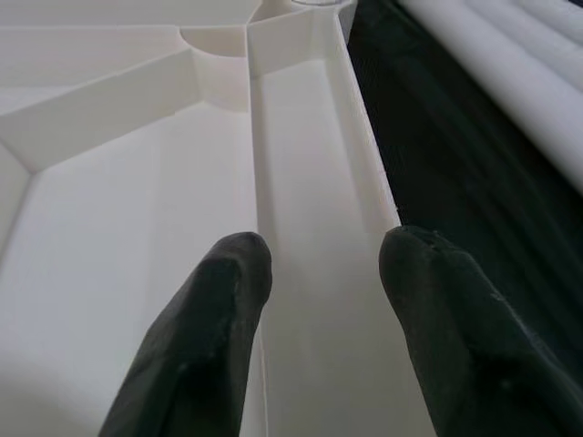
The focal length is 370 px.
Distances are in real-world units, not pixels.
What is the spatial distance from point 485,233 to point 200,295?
14.4 cm

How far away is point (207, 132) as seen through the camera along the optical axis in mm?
204

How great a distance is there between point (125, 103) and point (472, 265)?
18.9 centimetres

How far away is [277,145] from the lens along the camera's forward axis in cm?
19.2

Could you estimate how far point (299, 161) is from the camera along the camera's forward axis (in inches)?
7.26

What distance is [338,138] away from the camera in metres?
0.19

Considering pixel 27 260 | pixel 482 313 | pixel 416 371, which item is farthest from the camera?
pixel 27 260

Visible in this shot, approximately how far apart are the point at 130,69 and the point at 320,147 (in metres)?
0.10

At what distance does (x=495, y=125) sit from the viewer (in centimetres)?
20.6

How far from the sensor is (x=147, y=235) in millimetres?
168

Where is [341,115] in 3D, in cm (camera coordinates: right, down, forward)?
(2.4, -5.5, 19.8)

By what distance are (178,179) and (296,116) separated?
0.07 m

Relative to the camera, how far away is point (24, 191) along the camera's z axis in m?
0.19

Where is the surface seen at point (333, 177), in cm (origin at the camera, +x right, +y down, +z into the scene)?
(1.8, -1.9, 17.7)

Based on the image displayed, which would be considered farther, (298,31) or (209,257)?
(298,31)

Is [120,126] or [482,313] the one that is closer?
[482,313]

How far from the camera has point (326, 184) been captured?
6.89 inches

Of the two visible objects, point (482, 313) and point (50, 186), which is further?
point (50, 186)

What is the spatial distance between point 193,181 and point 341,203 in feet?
0.24

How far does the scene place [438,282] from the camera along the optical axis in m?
0.07

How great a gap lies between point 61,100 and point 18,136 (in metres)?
0.03

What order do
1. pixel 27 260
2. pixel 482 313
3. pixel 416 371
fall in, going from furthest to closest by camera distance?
pixel 27 260 → pixel 416 371 → pixel 482 313

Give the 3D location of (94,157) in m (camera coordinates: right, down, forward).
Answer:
(-0.108, -0.032, 0.199)
